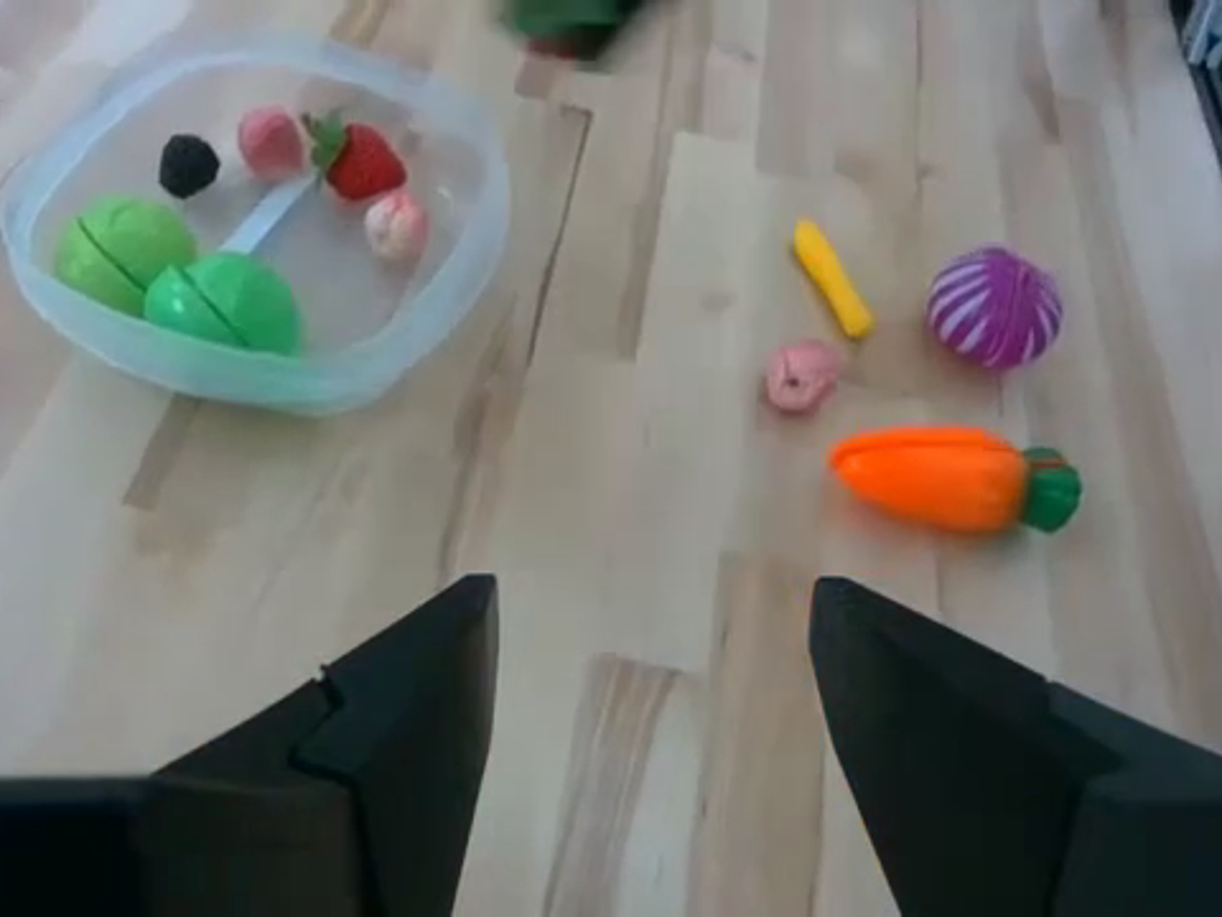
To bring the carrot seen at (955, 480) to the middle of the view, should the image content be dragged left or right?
left
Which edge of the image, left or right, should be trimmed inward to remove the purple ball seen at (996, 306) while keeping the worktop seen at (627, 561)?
right
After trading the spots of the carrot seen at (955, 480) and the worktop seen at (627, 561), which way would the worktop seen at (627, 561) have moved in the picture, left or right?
right
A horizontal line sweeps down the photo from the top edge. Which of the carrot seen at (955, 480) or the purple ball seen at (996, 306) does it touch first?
the purple ball
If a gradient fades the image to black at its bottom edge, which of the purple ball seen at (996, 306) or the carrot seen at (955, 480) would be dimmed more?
the carrot
